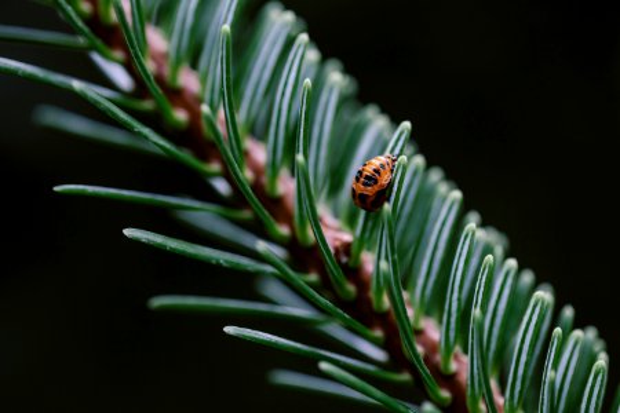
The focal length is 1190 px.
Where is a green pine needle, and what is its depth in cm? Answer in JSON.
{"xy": [403, 313], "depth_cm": 12.1}
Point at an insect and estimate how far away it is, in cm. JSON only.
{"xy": [374, 182], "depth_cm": 12.9}
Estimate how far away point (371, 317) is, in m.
0.132
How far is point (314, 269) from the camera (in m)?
0.135
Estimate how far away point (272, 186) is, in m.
0.139
